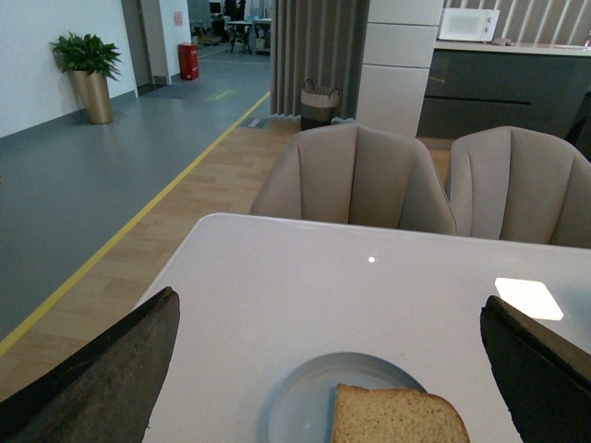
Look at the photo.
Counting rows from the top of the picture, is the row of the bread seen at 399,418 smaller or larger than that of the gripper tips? The row number is larger for the bread seen at 399,418.
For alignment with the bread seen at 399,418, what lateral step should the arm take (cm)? For the fingers to line up with the bread seen at 399,418, the hand should shift 10.5 centimeters right.
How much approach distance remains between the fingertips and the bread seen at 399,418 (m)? Only counting the approach direction, the bread seen at 399,418 is forward of the fingertip plane by 0.163 meters.
